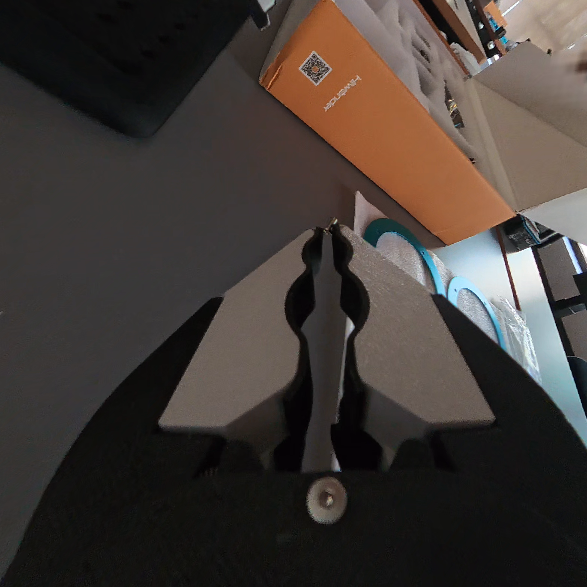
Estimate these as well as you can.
**Question:** How far does the camera sit from point <363, 229>? Answer in cm. Use a full sentence.
**Answer:** In camera coordinates, point <363, 229> has a depth of 29.3 cm.

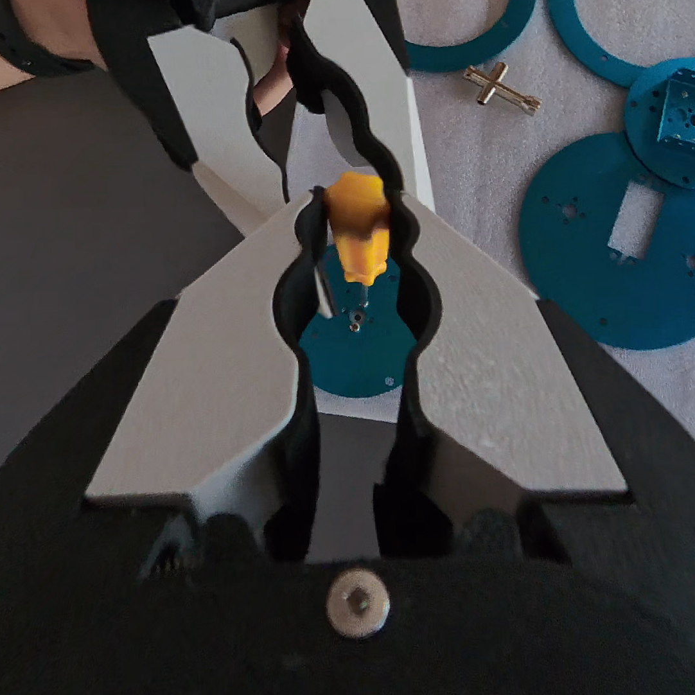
**Question:** How far does the camera sit from point <390, 361>? Answer in cm. Use a full sentence.
**Answer:** In camera coordinates, point <390, 361> has a depth of 26.7 cm.

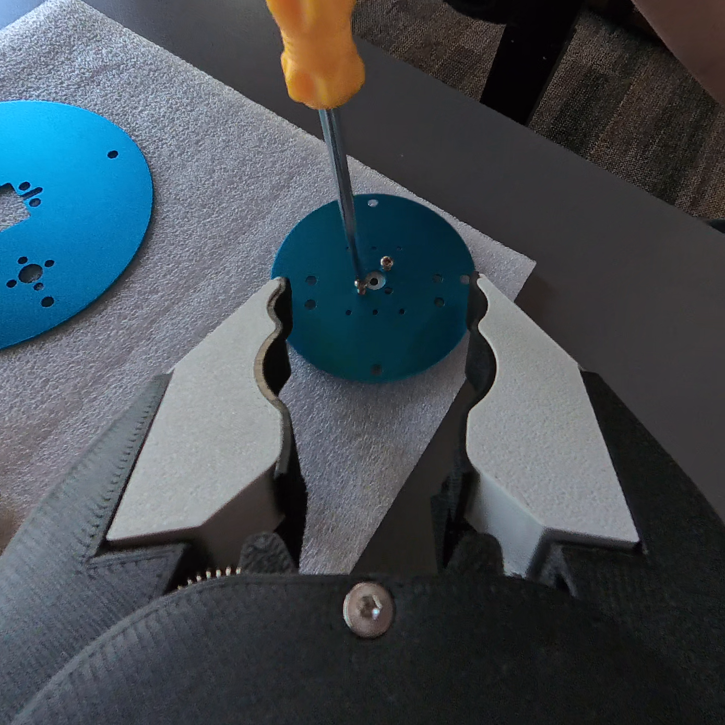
**Question:** How far does the camera sit from point <178, 237>? Answer in cm. Use a full sentence.
**Answer:** In camera coordinates, point <178, 237> has a depth of 17.0 cm.

